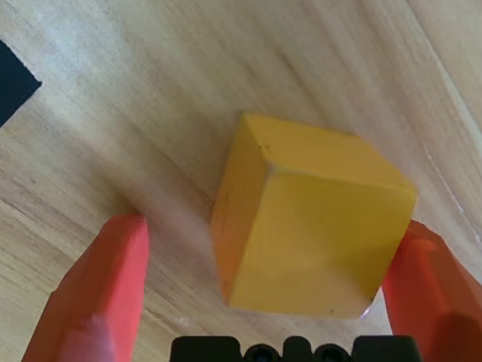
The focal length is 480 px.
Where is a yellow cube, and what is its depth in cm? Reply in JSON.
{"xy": [311, 213], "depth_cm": 10.9}
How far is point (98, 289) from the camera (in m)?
0.109
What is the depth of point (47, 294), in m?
0.156
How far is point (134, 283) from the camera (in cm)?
12.6
